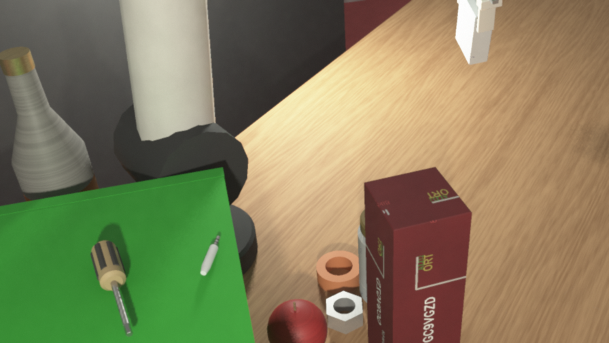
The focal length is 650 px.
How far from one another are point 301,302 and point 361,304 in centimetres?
7.6

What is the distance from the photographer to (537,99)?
108.2 cm

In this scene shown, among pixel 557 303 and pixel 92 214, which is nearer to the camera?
pixel 92 214

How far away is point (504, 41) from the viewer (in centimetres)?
127.9

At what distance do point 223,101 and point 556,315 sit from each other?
3.193ft

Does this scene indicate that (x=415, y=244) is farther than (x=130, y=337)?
Yes

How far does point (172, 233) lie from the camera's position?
1.919ft

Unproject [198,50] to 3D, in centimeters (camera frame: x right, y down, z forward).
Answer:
(-10.6, -12.0, 64.7)

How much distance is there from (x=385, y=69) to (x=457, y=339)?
27.48 inches

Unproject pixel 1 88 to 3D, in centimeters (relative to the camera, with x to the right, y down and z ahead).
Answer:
(-47.2, -12.9, 101.8)

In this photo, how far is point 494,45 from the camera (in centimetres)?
126.4

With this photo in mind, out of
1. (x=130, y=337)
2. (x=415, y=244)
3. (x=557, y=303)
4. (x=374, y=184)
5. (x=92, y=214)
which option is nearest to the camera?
(x=130, y=337)

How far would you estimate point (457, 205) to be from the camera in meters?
0.534

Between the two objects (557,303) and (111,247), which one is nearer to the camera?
(111,247)

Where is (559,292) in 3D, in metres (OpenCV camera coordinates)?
(0.284, 0.135, 0.727)

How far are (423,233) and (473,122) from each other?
557 mm

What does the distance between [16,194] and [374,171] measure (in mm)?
603

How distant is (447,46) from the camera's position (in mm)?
1277

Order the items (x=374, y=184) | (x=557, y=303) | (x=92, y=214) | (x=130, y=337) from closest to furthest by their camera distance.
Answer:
(x=130, y=337) → (x=374, y=184) → (x=92, y=214) → (x=557, y=303)

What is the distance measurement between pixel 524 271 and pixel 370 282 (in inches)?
9.28

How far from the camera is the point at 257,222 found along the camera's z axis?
0.868 m

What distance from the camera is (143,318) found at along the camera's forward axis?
50.3 cm

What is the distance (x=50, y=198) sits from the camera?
2.110ft
